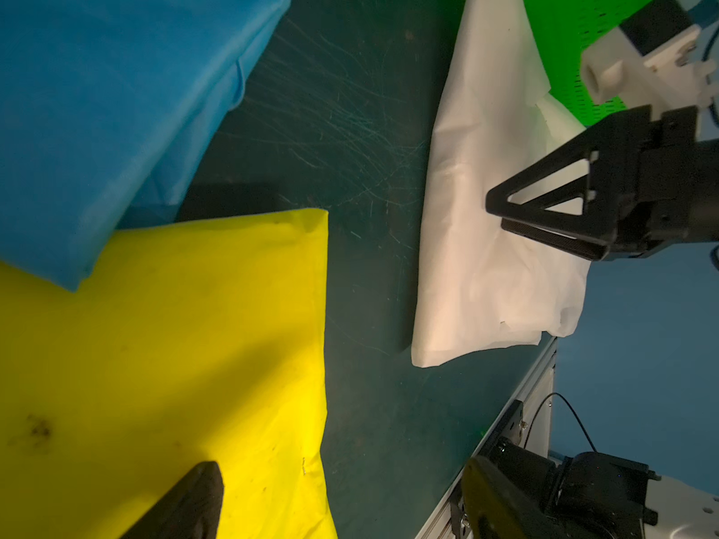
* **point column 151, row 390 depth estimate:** 8 centimetres.
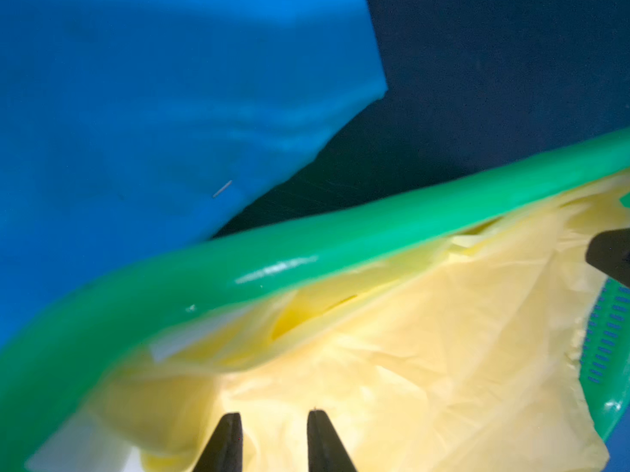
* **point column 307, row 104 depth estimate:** 13 centimetres.
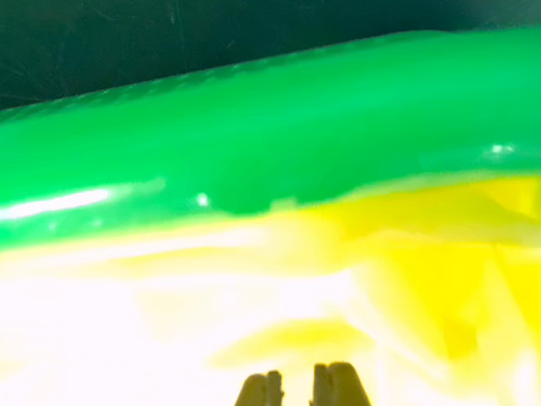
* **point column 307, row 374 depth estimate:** 15 centimetres.
